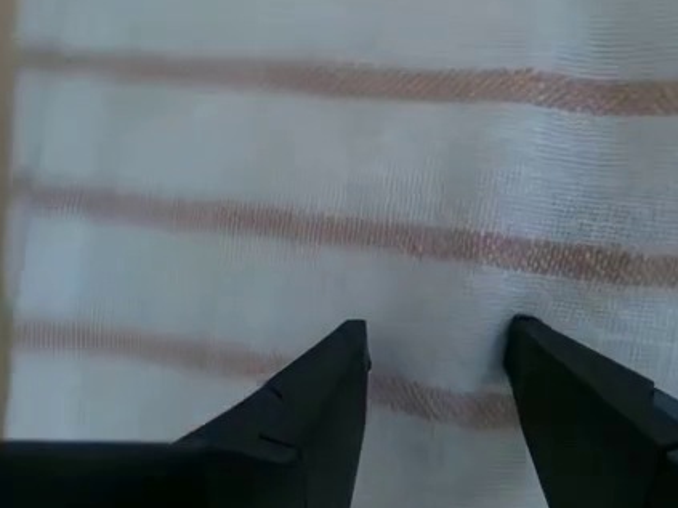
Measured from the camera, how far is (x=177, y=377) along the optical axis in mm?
119

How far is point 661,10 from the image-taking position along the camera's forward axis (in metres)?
0.09

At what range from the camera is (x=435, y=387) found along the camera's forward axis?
0.10 meters

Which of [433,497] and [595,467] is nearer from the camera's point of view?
[595,467]

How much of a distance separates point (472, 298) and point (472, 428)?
0.089 ft

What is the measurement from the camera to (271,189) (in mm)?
111

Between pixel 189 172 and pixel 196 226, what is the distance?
0.039 feet

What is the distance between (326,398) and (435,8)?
0.08 meters

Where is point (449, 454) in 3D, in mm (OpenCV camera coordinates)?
(23, 42, 106)

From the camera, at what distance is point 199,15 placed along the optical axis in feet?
0.37

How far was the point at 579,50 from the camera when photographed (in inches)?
3.68

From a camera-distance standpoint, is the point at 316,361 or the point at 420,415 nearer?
the point at 316,361

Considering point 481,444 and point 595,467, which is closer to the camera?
point 595,467

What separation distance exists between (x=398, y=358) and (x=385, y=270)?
0.02 m

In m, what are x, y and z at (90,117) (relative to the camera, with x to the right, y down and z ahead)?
(-0.055, -0.030, 0.119)

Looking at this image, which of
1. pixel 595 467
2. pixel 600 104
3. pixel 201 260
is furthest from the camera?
pixel 201 260

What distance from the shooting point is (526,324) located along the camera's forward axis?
0.10m

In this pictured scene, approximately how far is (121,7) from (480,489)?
129 mm

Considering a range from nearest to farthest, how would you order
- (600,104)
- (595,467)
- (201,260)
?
(595,467) → (600,104) → (201,260)

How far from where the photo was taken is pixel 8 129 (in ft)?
0.41

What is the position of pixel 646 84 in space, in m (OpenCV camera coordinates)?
(0.057, -0.031, 0.091)

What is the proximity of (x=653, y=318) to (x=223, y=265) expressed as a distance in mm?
88

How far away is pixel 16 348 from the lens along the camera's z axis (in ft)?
0.43
